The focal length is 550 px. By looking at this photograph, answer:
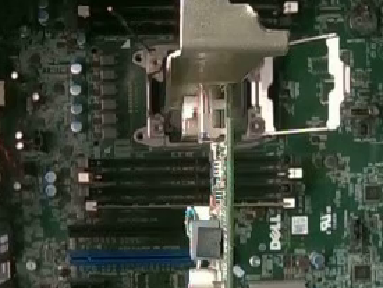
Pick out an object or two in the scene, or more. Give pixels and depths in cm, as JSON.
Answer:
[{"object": "motherboard", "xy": [317, 255], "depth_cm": 39.7}]

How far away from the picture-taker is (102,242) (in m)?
0.395

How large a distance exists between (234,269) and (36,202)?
154 mm

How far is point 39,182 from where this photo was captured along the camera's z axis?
398 mm

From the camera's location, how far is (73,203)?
1.304ft

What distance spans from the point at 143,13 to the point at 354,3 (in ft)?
0.498

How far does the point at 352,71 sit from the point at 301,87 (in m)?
0.039

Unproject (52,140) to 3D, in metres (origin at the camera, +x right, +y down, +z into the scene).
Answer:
(-0.102, -0.002, 0.400)

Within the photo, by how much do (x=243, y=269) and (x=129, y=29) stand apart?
7.58 inches

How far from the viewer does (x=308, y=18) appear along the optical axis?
0.412m

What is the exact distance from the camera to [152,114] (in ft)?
1.313

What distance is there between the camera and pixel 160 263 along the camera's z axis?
390 mm

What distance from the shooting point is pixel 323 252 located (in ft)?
1.316

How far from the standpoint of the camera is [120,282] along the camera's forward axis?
0.395m

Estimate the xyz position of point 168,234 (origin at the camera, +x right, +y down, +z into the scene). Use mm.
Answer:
(-16, 66, 396)
